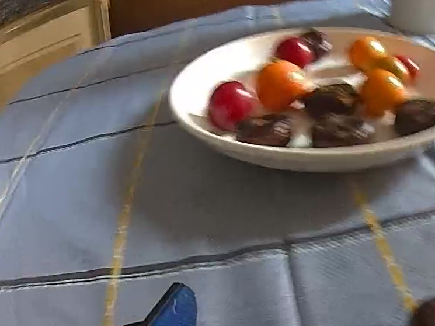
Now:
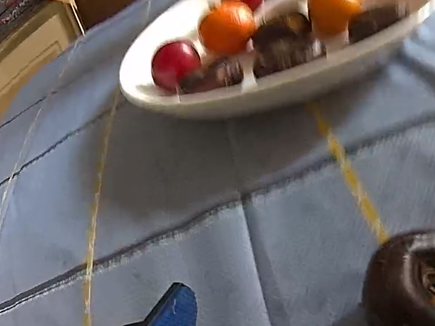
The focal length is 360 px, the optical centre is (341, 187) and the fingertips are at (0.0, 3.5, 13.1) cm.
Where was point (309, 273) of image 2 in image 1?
[344, 320]
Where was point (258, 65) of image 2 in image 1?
[316, 133]
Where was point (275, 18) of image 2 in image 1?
[327, 90]
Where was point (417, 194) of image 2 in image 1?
out of view
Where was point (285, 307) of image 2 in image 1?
out of view
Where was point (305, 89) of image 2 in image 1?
[351, 162]
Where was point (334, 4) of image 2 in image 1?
[382, 91]
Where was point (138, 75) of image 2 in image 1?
[190, 103]
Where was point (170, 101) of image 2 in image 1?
[221, 138]
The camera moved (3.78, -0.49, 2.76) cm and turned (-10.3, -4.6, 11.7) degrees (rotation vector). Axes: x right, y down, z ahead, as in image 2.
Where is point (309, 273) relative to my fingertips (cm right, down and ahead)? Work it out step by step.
In image 1: (344, 320)
Lens distortion: small
Without the rotation = (344, 320) rotated by (10.3, 4.6, -11.7) degrees = (391, 245)
Shift in x = 391 - 309 = 82 px
Pixels from centre = 391 - 341 = 50 px
Depth = (focal length * move right - pixels from centre * move ahead) / shift = (360 * 3.78 - 50 * 2.76) / 82 = (1360.8 - 138) / 82 = 1222.8 / 82 = 14.9 cm
Right of the camera ~ -1.4 cm
Down from the camera ~ 3.7 cm
From the fingertips = (right, down, depth) - fingertips = (-1.4, 3.7, 14.9) - (0.0, 3.5, 13.1) = (-1.4, 0.2, 1.8) cm
Is that point where the fingertips would close? no
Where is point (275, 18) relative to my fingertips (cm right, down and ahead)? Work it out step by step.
In image 1: (327, 90)
Lens distortion: too large to triangulate
Depth ~ 22.9 cm
Right of the camera ~ -4.6 cm
Down from the camera ~ -11.8 cm
From the fingertips = (right, down, depth) - fingertips = (-4.6, -11.8, 22.9) - (0.0, 3.5, 13.1) = (-4.6, -15.3, 9.8) cm
Is that point where the fingertips would close? no
